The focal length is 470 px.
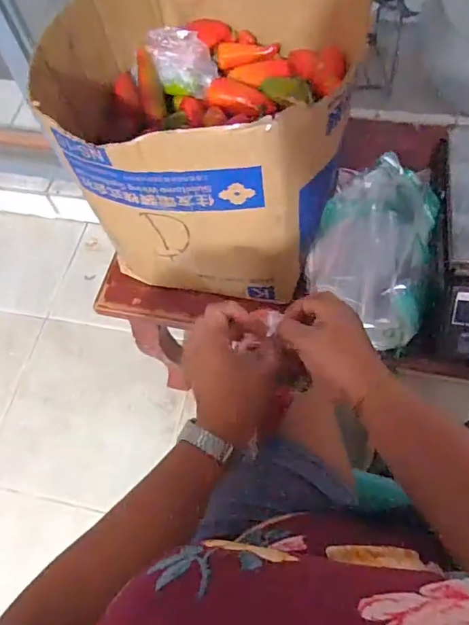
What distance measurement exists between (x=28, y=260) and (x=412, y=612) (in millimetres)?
1278

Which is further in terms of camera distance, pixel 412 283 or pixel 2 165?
pixel 2 165

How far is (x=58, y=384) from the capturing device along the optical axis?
107.7 centimetres

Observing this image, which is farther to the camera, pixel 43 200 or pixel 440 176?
pixel 43 200

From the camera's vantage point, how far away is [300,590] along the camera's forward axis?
0.230 meters

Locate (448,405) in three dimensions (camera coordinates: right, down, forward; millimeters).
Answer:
(262, 115, 583)

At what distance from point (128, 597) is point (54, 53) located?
0.581 metres

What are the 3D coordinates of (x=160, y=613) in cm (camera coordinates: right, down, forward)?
(-3.4, 14.0, 22.1)

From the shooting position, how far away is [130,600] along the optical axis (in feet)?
0.767

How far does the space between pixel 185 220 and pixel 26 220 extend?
38.42 inches

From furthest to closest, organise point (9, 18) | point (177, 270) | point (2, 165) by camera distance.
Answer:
point (2, 165) > point (9, 18) > point (177, 270)

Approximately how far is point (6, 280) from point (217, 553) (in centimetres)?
121.3

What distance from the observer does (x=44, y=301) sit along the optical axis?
123.7 cm

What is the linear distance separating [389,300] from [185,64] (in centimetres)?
43.0

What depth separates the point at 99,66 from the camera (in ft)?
2.147

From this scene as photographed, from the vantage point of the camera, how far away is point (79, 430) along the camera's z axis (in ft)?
3.473

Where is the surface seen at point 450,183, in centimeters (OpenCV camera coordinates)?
(27.7, -16.6, 60.9)

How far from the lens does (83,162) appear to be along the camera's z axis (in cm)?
49.0

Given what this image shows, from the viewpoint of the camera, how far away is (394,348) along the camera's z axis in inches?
24.69

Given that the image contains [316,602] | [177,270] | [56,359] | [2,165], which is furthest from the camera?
[2,165]

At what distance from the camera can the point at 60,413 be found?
1044mm

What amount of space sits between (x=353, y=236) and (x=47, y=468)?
805 mm

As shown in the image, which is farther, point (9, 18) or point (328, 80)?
point (9, 18)
